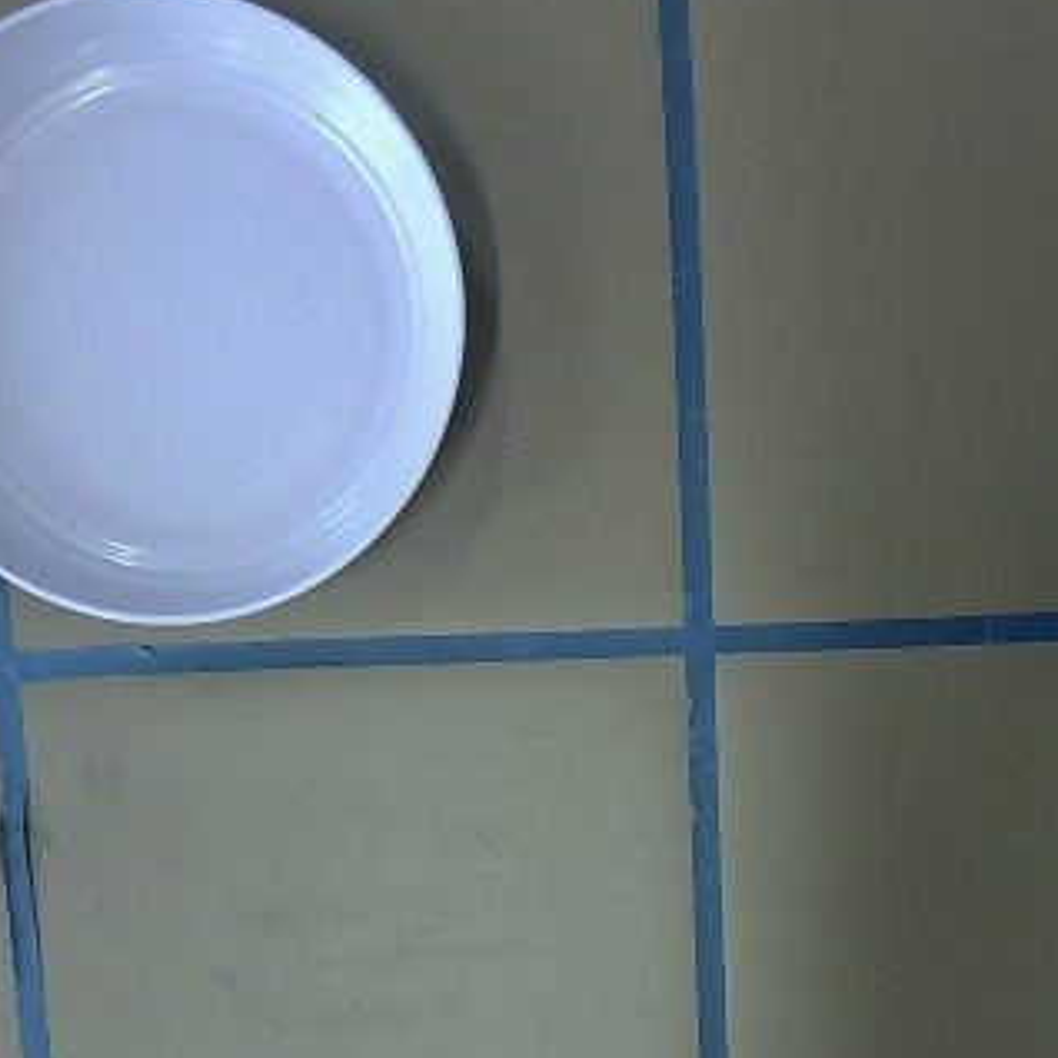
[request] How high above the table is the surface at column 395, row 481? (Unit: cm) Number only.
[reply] 1.9
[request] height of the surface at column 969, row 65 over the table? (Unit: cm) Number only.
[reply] 0.0
